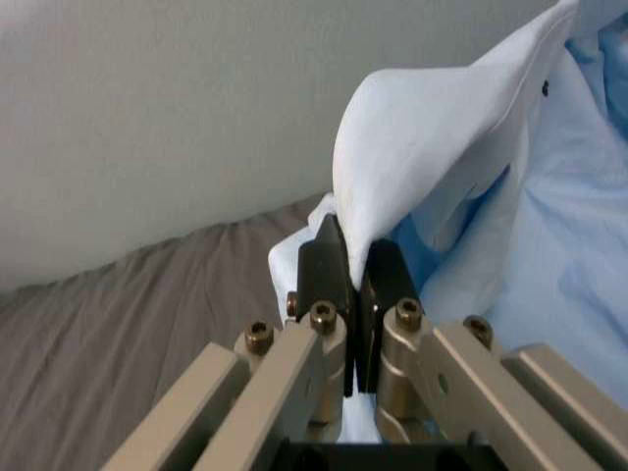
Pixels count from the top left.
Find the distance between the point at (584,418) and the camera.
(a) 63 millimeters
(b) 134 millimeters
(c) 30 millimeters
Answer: (a) 63 millimeters
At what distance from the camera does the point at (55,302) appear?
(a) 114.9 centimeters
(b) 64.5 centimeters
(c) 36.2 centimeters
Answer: (b) 64.5 centimeters
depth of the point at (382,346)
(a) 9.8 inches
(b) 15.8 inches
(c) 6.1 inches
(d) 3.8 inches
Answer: (d) 3.8 inches
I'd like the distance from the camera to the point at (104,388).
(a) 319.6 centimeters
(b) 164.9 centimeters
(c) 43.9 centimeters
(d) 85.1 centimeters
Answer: (c) 43.9 centimeters
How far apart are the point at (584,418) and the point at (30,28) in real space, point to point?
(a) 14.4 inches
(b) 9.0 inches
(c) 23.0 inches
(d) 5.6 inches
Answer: (c) 23.0 inches
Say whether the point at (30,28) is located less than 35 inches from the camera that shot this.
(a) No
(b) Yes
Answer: (b) Yes
